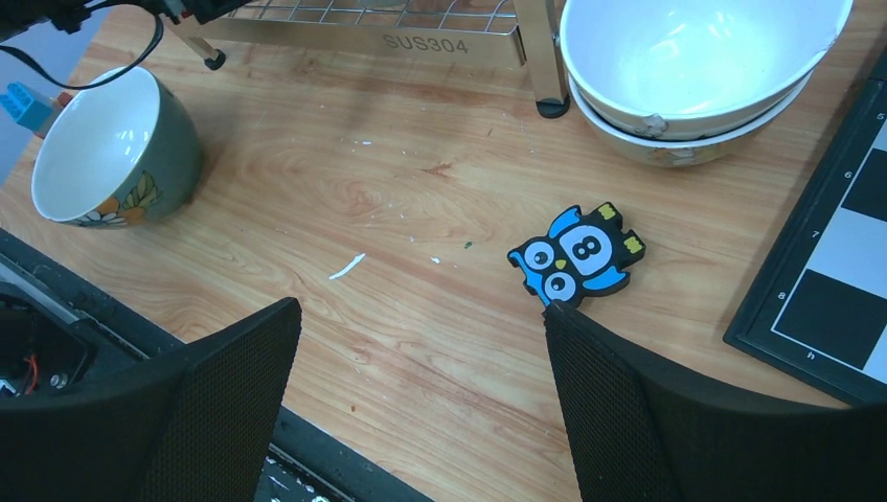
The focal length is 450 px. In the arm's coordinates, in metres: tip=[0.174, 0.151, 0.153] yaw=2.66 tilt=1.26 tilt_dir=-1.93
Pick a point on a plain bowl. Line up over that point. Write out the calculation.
Plain bowl: pixel (685, 65)
Where the gripper would land: (516, 359)
Error right in the image: about 0.115 m
Error up in the image: about 0.151 m
Image right, in the arm's axes = (cos(yaw), sin(yaw)) = (cos(2.66), sin(2.66)) = (-0.886, 0.463)
Image up, in the arm's axes = (-sin(yaw), cos(yaw)) = (-0.463, -0.886)
Move = error right * image right + error up * image up = 0.115 * (-0.886, 0.463) + 0.151 * (-0.463, -0.886) = (-0.172, -0.081) m
Target = tip + move = (0.174, 0.151) + (-0.172, -0.081) = (0.002, 0.070) m
Distance to move = sqrt((-0.172)^2 + (-0.081)^2) = 0.190 m
Already lined up (within 0.02 m)? 0.190 >= 0.02, so no
